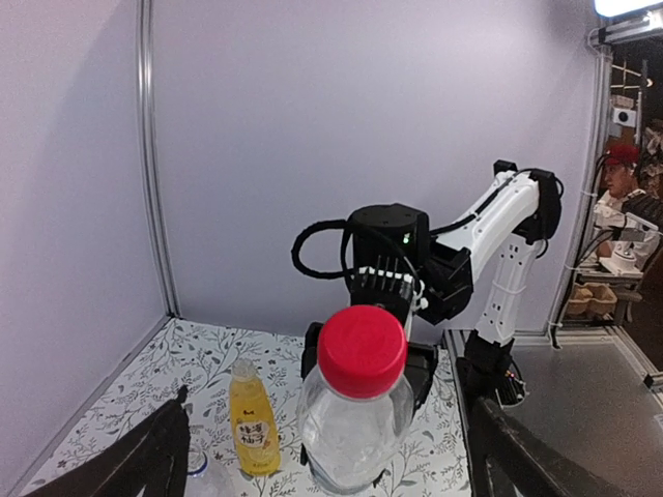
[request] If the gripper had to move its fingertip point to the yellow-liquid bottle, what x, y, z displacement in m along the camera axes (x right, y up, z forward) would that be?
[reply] [-0.098, -0.168, 0.320]
